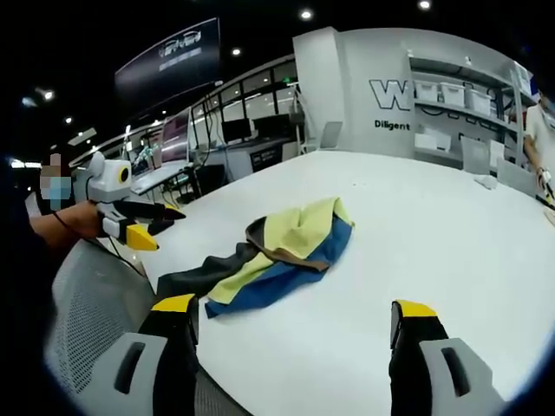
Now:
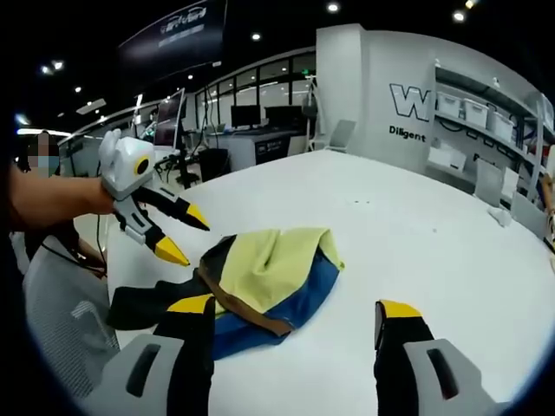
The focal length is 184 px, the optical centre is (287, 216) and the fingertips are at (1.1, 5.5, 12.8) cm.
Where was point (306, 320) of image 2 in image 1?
[336, 259]
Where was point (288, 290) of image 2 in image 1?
[319, 238]
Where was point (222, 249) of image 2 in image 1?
[258, 225]
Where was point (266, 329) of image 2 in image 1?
[310, 267]
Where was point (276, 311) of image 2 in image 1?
[312, 256]
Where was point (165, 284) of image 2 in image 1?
[214, 259]
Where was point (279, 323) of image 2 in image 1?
[318, 263]
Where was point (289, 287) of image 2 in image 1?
[320, 235]
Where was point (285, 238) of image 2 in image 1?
[307, 208]
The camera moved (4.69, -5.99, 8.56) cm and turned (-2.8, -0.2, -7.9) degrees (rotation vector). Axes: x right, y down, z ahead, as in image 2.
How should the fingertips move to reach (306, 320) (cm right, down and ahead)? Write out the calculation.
Same point in image 1: (336, 259)
Lens distortion: too large to triangulate
Depth ≈ 19.4 cm
Right of the camera ≈ 2.2 cm
Down from the camera ≈ 12.4 cm
From the fingertips = (right, down, depth) − fingertips = (2.2, 12.4, 19.4) − (1.1, 5.5, 12.8) = (1.1, 6.9, 6.6) cm
Would closing now pinch that exact spot? no
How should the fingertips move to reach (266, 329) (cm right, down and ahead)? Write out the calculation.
Same point in image 1: (310, 267)
Lens distortion: too large to triangulate
Depth ≈ 17.6 cm
Right of the camera ≈ -2.4 cm
Down from the camera ≈ 12.6 cm
From the fingertips = (right, down, depth) − fingertips = (-2.4, 12.6, 17.6) − (1.1, 5.5, 12.8) = (-3.5, 7.1, 4.8) cm
Would closing now pinch that exact spot? no
